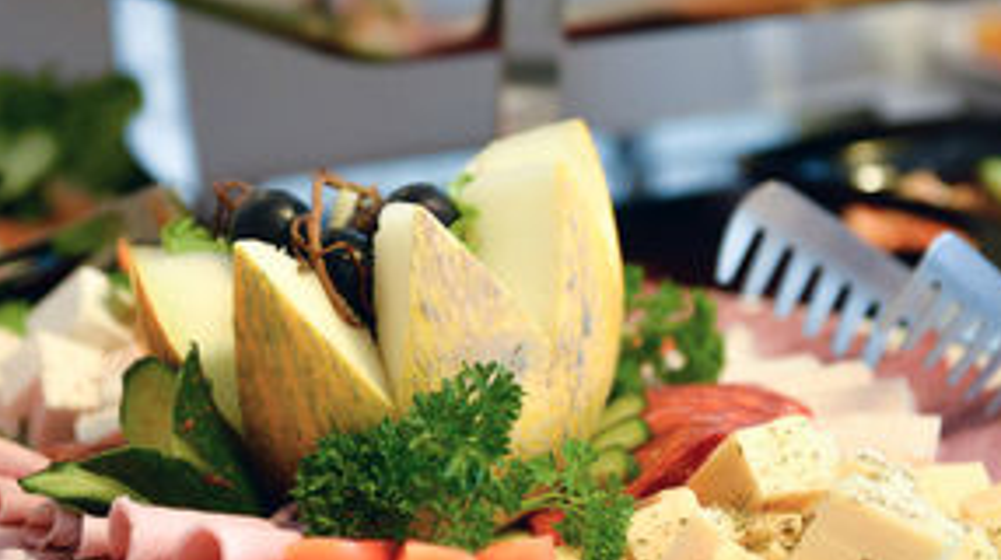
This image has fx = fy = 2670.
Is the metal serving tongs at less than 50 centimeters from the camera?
No.
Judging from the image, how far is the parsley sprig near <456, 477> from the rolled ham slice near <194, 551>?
Roughly 7.6 centimeters in a straight line.
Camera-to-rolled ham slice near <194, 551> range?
I'd estimate 74.4 centimeters.
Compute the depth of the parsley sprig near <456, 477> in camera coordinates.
75.3 centimeters or so.
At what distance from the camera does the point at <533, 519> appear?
I'd say 79.2 centimeters.
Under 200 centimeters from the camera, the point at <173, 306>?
Yes.
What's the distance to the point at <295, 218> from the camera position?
The depth is 80.1 centimeters.
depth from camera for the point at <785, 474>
Its depth is about 80.3 centimeters.
